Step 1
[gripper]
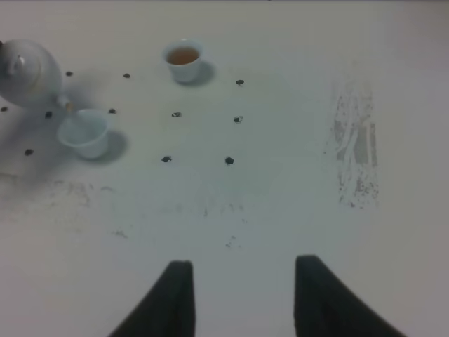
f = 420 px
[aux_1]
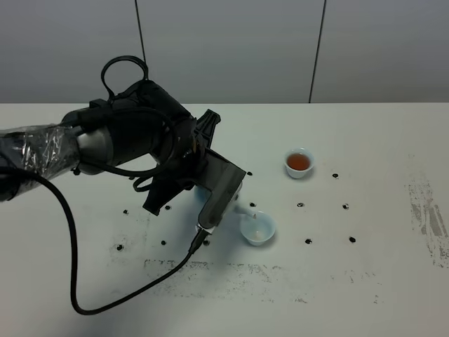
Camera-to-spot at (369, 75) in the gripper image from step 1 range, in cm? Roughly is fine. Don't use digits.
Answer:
Fifty-four centimetres
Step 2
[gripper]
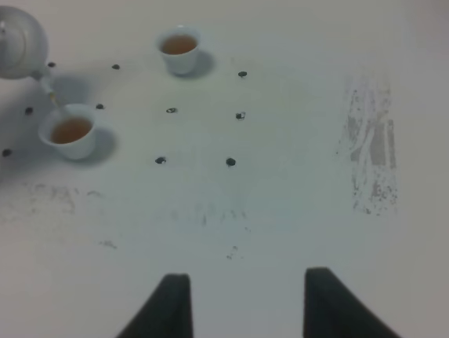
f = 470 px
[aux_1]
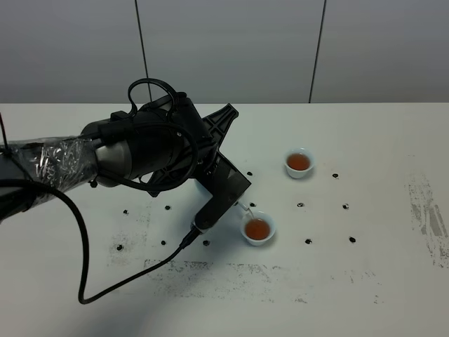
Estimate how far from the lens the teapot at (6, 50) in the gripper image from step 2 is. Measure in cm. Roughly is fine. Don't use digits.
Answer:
Forty-four centimetres
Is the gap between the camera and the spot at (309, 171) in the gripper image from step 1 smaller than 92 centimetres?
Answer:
Yes
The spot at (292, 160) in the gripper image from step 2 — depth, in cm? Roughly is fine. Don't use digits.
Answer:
Forty-seven centimetres
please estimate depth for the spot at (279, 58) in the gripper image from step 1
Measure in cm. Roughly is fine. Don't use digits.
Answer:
Fifty-eight centimetres
